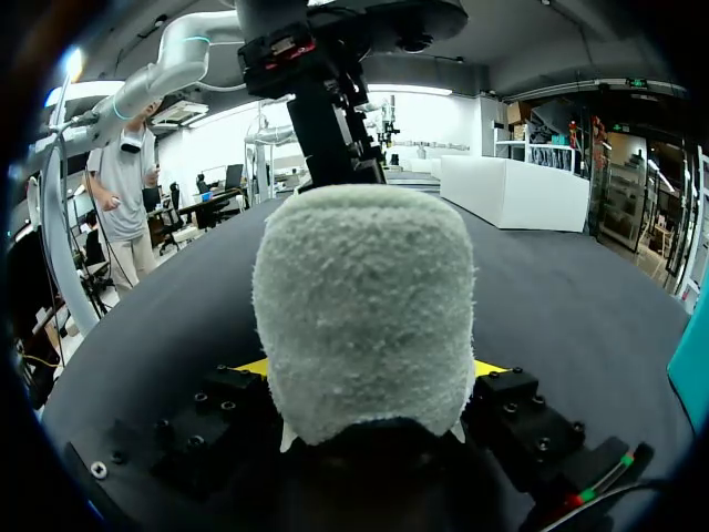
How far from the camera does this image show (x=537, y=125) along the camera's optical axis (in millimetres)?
2395

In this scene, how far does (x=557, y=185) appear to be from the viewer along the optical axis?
356mm

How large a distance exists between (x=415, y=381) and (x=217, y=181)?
225.35 inches

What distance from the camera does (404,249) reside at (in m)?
0.053

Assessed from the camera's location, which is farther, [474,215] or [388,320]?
[474,215]

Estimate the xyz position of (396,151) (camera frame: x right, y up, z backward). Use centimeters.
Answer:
(44.1, 215.2, -371.0)

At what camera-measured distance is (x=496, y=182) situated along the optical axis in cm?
38.8

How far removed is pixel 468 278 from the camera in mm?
59

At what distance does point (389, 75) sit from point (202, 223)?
4.697m

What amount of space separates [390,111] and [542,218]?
4.699 ft

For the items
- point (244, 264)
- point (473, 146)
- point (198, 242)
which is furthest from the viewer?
point (473, 146)

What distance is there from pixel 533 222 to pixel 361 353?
50.8cm

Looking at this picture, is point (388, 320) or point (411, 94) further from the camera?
point (411, 94)

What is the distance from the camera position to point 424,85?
139.07 inches

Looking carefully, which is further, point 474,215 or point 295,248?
point 474,215

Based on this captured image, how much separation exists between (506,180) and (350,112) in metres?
0.346

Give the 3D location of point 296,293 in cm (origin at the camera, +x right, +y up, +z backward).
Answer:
(-1.9, -0.5, -5.6)

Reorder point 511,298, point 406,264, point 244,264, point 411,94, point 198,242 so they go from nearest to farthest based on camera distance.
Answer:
point 406,264 → point 511,298 → point 244,264 → point 198,242 → point 411,94

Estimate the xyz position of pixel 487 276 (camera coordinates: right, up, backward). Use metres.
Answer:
(0.132, -0.004, -0.240)

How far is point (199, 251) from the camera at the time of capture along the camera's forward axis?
1.189 feet

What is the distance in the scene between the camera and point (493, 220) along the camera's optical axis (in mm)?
425

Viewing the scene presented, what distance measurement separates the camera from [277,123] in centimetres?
150.3

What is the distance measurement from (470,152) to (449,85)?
1.584m
